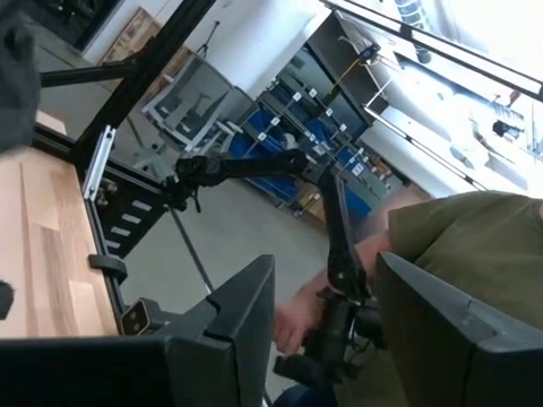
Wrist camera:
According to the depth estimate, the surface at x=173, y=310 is 2.2 m from the camera.
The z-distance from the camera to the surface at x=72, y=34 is 4.5 m.
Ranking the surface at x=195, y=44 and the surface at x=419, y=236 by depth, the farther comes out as the surface at x=195, y=44.
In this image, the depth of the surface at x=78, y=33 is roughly 4.5 m.
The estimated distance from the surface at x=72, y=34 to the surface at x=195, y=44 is 1.5 m.
